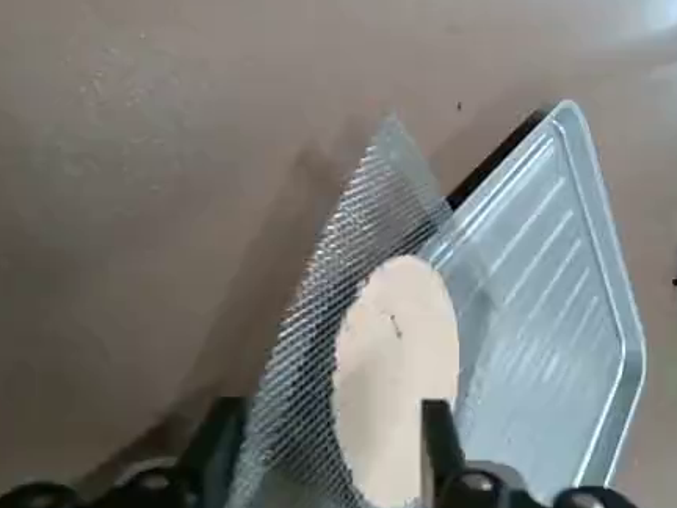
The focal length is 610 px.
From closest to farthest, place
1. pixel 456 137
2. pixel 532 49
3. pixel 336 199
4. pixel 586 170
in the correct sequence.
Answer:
pixel 336 199
pixel 456 137
pixel 532 49
pixel 586 170

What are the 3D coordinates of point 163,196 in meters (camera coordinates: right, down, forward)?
(-0.046, -0.015, 0.164)

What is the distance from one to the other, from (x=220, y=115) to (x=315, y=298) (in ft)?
0.198

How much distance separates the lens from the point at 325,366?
0.561 ft

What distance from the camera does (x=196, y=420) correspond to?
16.8cm

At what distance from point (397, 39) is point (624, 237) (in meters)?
0.264

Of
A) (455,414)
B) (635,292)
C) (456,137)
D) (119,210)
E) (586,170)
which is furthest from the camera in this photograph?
(635,292)

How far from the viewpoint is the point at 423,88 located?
253 mm

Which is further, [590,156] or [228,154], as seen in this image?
[590,156]

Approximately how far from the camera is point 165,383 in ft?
0.531

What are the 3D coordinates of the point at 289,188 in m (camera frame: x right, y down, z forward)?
(-0.016, -0.021, 0.196)

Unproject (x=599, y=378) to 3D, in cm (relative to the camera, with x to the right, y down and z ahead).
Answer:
(16.0, 7.6, 36.7)

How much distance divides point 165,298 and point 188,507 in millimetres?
66

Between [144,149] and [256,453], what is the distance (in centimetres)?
8.4

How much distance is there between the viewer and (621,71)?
440mm

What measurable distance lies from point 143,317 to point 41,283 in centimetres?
2.6

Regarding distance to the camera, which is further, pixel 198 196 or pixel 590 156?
pixel 590 156

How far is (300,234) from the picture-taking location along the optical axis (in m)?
0.198

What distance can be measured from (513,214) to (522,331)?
0.059 metres

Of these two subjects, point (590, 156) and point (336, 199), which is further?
point (590, 156)

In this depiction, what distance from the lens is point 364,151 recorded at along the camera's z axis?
0.732ft

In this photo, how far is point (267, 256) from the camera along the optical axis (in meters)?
0.188

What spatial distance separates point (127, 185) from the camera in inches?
6.17
